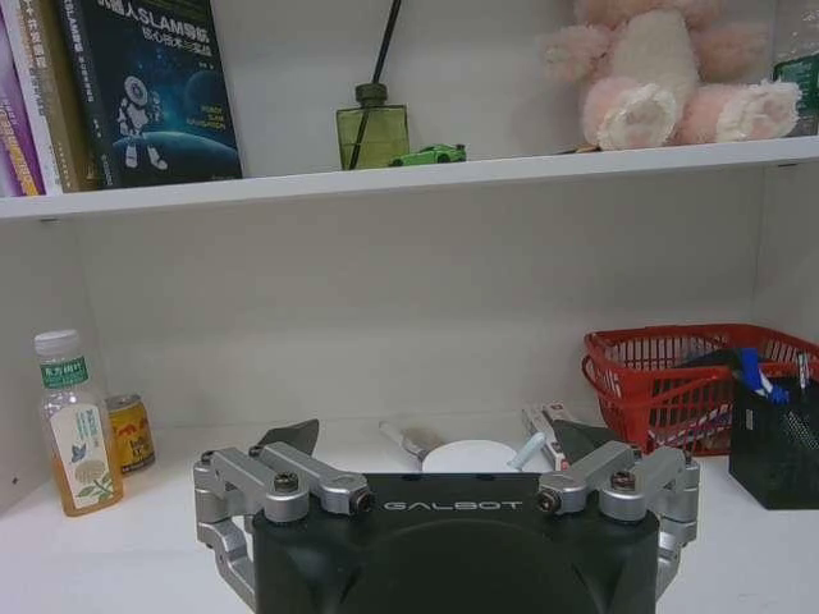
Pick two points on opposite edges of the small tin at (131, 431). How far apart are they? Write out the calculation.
Real span ≈ 9.7 cm
Edges: (123, 395), (140, 469)
Span in the image = √((140 − 123)² + (469 − 395)²) = 76 px
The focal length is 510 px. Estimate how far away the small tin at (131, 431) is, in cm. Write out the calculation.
Depth = focal length × real span / span in the image = 510 × 9.7 / 76 = 65.1 cm
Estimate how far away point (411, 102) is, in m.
0.66
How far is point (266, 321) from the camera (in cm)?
73.6
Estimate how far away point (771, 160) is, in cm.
44.2
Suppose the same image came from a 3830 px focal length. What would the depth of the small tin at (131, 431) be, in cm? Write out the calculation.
Depth = focal length × real span / span in the image = 3830 × 9.7 / 76 = 488.8 cm
